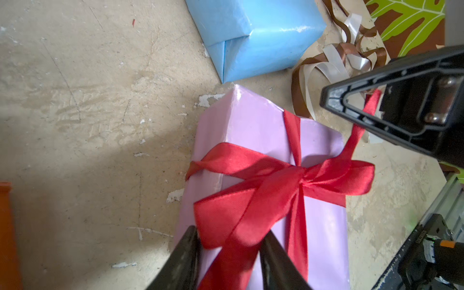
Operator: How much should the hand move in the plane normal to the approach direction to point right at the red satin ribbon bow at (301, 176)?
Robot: 46 millimeters right and 22 millimeters up.
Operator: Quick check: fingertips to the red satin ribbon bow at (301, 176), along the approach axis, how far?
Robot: ~23 millimeters.
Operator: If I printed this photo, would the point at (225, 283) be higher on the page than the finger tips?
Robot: No.
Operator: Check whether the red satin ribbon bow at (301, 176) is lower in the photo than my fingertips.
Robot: No.
